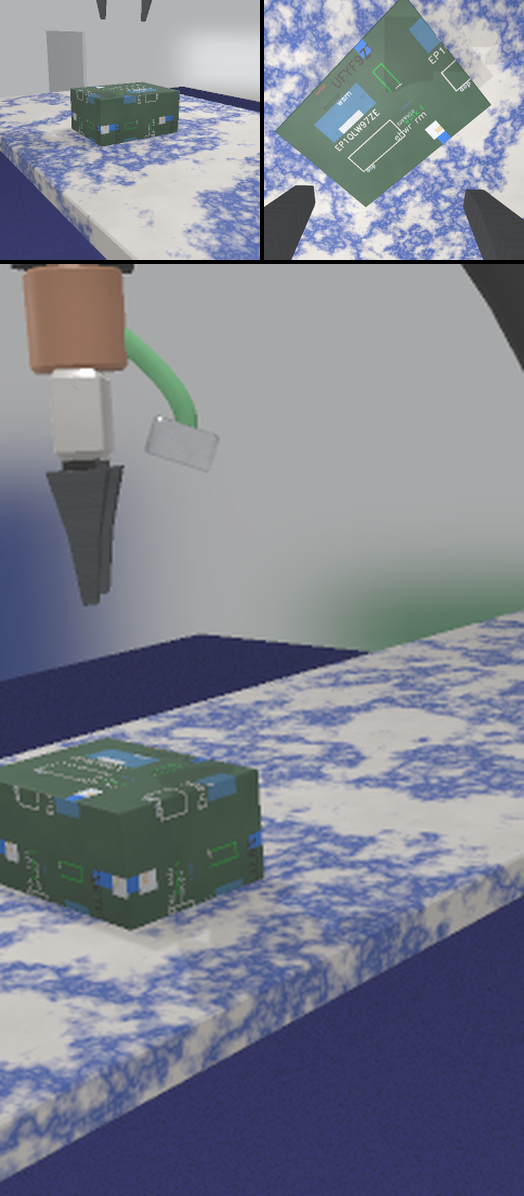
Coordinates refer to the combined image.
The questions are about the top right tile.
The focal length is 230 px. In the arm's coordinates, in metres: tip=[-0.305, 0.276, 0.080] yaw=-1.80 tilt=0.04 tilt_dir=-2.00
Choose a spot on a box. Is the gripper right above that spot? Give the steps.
Box: at (384, 106)
Spot straight below the gripper: (385, 118)
Error right in the picture ≈ -0.001 m
Error up in the picture ≈ 0.011 m
Picture right, in the arm's axes = (cos(yaw), sin(yaw)) = (cos(-1.80), sin(-1.80)) = (-0.227, -0.974)
Picture up, in the arm's axes = (-sin(yaw), cos(yaw)) = (0.974, -0.227)
Move = error right × picture right + error up × picture up = -0.001 × (-0.227, -0.974) + 0.011 × (0.974, -0.227) = (0.011, -0.002) m
New position = tip + move = (-0.305, 0.276) + (0.011, -0.002) = (-0.294, 0.274) m
Distance to move = √(0.011² + (-0.002)²) = 0.011 m
Lined up (within 0.02 m)? 0.011 < 0.02, so yes
